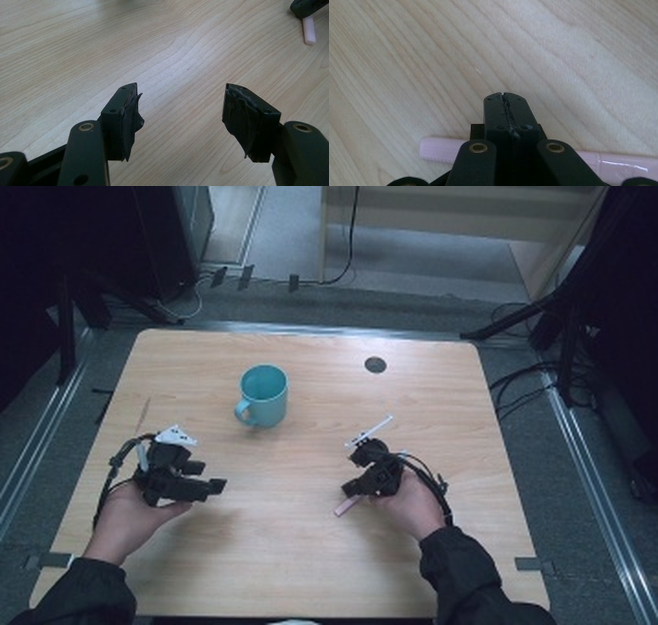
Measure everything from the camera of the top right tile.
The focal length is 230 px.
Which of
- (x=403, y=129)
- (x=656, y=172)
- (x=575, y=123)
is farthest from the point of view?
(x=403, y=129)

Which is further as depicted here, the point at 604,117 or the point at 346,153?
the point at 346,153

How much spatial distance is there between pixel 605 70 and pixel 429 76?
3.46 inches

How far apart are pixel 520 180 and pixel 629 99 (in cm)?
6.1

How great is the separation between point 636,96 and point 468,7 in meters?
0.092

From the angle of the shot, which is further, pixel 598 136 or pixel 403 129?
pixel 403 129

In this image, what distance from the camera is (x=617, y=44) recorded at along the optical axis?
0.338 ft

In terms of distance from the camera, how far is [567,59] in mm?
107

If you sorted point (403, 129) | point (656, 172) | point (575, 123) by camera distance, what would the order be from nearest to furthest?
point (656, 172)
point (575, 123)
point (403, 129)

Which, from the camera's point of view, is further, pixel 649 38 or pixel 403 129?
pixel 403 129

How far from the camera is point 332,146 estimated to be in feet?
0.440

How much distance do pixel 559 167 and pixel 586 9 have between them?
0.260 ft

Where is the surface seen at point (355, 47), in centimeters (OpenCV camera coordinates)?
(-8.7, -2.9, 13.8)

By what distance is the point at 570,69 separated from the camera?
0.106 metres

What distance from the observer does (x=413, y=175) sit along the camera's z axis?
11.9 centimetres

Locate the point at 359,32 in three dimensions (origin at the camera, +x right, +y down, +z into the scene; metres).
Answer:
(-0.084, -0.038, 0.139)

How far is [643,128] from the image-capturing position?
0.096 metres

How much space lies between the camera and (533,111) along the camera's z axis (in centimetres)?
10.8

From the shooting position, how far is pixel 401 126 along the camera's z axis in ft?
0.407

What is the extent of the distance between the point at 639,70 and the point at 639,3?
30 mm

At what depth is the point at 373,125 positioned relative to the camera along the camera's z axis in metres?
0.129

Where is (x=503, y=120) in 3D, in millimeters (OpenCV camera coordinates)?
(3, 10, 80)

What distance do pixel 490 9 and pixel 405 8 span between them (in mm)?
52
